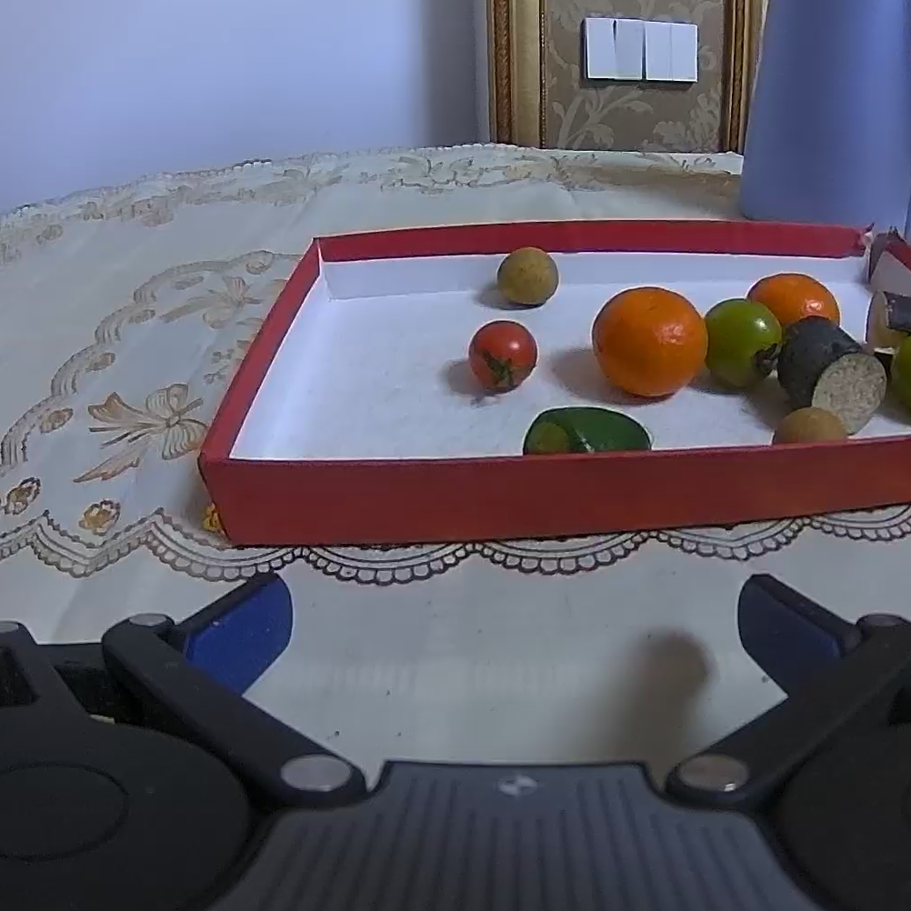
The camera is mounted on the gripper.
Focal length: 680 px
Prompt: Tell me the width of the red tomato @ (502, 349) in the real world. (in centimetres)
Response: Probably around 2.7 cm.

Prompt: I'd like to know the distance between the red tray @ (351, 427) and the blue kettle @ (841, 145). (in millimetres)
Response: They're about 362 mm apart.

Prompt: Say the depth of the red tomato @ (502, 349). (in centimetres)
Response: Roughly 25.2 cm from the viewpoint.

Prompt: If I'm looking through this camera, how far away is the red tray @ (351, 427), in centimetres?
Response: It's 24.6 cm away.

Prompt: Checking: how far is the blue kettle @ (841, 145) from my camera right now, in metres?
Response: Roughly 0.389 m.

